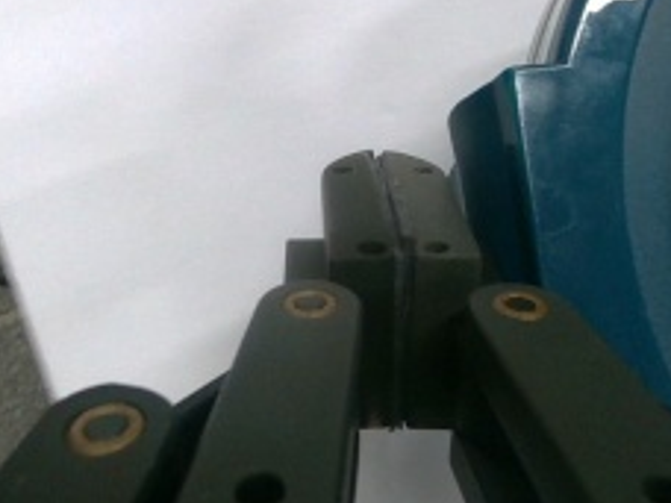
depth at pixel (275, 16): 0.152 m
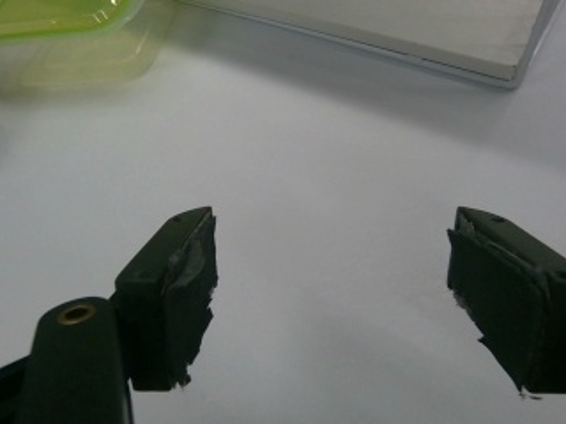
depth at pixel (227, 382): 0.170 m
